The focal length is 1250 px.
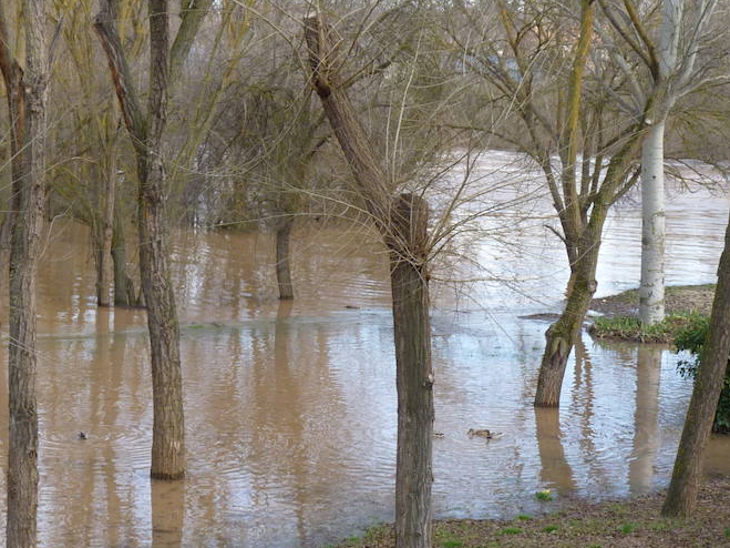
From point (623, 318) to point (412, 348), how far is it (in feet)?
50.0

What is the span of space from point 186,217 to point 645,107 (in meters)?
16.4

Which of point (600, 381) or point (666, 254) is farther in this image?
point (666, 254)

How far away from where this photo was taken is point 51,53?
10.3 meters

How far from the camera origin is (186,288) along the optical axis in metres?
24.9

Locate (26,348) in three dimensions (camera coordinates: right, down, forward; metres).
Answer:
(-2.18, 0.48, 7.89)

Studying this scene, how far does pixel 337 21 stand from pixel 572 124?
771 cm

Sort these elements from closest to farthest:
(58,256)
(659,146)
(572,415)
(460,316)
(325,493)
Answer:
(325,493) < (572,415) < (659,146) < (460,316) < (58,256)

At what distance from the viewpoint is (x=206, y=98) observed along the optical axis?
2008cm

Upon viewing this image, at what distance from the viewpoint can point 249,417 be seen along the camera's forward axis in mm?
14076

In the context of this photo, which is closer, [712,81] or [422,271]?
[422,271]

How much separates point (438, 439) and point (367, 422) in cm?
128

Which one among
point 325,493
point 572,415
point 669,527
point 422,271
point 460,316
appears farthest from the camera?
point 460,316

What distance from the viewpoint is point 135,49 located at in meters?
16.2

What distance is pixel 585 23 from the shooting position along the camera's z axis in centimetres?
1322

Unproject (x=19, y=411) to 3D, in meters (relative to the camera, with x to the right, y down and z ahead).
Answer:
(-2.28, 0.91, 8.09)

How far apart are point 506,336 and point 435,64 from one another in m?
6.56

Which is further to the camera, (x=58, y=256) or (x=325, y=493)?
(x=58, y=256)

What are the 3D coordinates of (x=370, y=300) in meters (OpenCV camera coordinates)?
(0.09, 0.50, 23.86)

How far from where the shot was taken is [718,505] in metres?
9.52

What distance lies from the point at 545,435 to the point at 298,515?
376 cm

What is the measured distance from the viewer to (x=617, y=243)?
33.8 meters

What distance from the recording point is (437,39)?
47.9 feet
